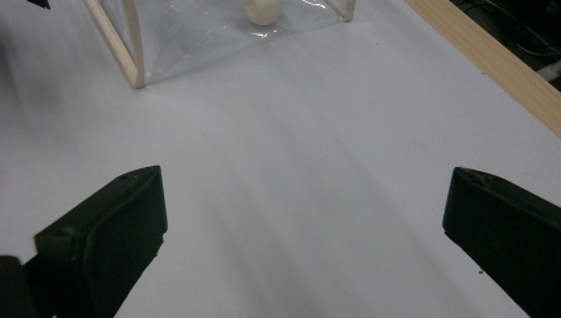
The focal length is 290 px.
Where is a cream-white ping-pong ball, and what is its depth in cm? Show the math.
Pixel: (265, 17)
Edges: (248, 13), (279, 13)
Size in the image = 279 - 248 = 31 px
Physical size ≈ 3.5 cm
Distance from the camera = focal length × physical size / size in the image = 290 × 3.5 / 31 = 32.7 cm
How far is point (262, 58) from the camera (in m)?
0.287
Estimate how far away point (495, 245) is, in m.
0.073
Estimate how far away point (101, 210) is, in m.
0.062
